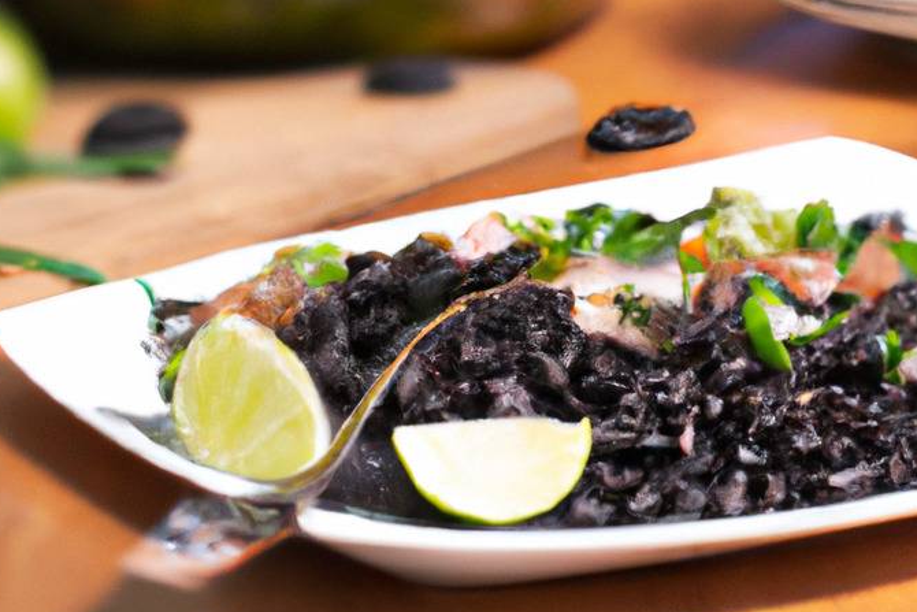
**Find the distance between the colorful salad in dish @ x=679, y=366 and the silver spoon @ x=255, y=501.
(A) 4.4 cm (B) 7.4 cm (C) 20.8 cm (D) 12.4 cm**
(D) 12.4 cm

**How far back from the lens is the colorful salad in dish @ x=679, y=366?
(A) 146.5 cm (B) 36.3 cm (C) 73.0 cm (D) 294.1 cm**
(C) 73.0 cm

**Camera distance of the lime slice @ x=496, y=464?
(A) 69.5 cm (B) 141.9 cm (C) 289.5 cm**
(A) 69.5 cm

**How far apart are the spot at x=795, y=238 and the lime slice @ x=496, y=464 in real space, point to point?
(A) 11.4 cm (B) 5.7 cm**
(A) 11.4 cm

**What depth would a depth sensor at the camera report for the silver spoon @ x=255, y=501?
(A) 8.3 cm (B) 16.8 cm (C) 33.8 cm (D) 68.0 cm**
(D) 68.0 cm

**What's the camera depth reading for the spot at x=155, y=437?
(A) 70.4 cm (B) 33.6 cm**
(A) 70.4 cm

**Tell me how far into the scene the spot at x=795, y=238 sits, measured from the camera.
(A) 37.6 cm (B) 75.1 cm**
(B) 75.1 cm

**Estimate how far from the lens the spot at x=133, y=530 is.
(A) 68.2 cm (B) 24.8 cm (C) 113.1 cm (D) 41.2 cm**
(A) 68.2 cm

